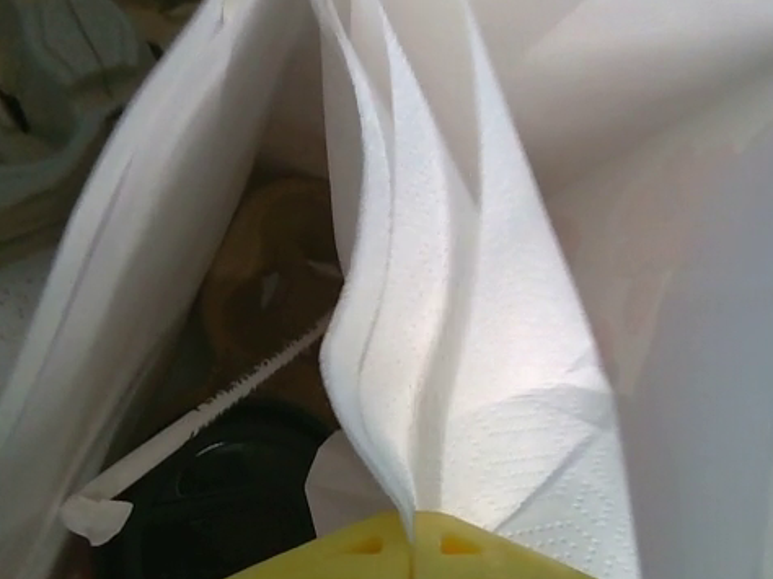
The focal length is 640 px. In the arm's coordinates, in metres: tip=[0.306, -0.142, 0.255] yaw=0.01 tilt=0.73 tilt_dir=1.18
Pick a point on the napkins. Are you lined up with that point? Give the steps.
Napkins: pixel (485, 313)
Spot straight below the gripper: (292, 483)
Offset right in the picture: about 0.011 m
Offset up in the picture: about 0.035 m
Picture right, in the arm's axes = (cos(yaw), sin(yaw)) = (cos(0.01), sin(0.01)) = (1.000, 0.010)
Picture up, in the arm's axes = (-sin(yaw), cos(yaw)) = (-0.010, 1.000)
Move = offset right * picture right + offset up * picture up = 0.011 * (1.000, 0.010) + 0.035 * (-0.010, 1.000) = (0.011, 0.035) m
New position = tip + move = (0.306, -0.142) + (0.011, 0.035) = (0.317, -0.107) m
Distance to move = sqrt(0.011^2 + 0.035^2) = 0.037 m
Lined up (within 0.02 m)? 0.037 >= 0.02, so no
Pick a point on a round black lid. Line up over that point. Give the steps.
Round black lid: pixel (207, 519)
Spot straight below the gripper: (292, 483)
Offset right in the picture: about -0.025 m
Offset up in the picture: about -0.010 m
Picture right, in the arm's axes = (cos(yaw), sin(yaw)) = (cos(0.01), sin(0.01)) = (1.000, 0.010)
Picture up, in the arm's axes = (-sin(yaw), cos(yaw)) = (-0.010, 1.000)
Move = offset right * picture right + offset up * picture up = -0.025 * (1.000, 0.010) + (-0.010) * (-0.010, 1.000) = (-0.025, -0.010) m
New position = tip + move = (0.306, -0.142) + (-0.025, -0.010) = (0.281, -0.152) m
Distance to move = sqrt((-0.025)^2 + (-0.010)^2) = 0.027 m
Already lined up (within 0.02 m)? 0.027 >= 0.02, so no
